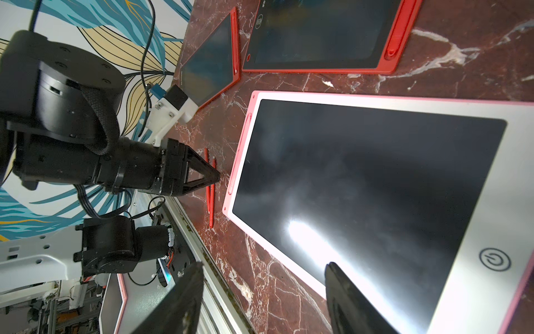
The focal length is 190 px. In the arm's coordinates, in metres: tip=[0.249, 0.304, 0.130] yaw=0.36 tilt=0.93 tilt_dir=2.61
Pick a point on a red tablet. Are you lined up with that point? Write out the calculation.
Red tablet: at (210, 72)
Going straight down, the gripper lands at: (340, 241)
Gap right in the image ~ -0.236 m
Gap up in the image ~ 0.278 m
Image right, in the arm's axes = (cos(yaw), sin(yaw)) = (cos(0.36), sin(0.36)) = (0.936, 0.352)
Image up, in the arm's axes = (-sin(yaw), cos(yaw)) = (-0.352, 0.936)
Move = gap right * image right + gap up * image up = -0.236 * (0.936, 0.352) + 0.278 * (-0.352, 0.936) = (-0.319, 0.177) m
Goal = tip + move = (0.249, 0.304) + (-0.319, 0.177) = (-0.070, 0.481) m
Length of the move = sqrt((-0.319)**2 + 0.177**2) = 0.365 m
Lined up (within 0.02 m)? 0.365 >= 0.02, so no
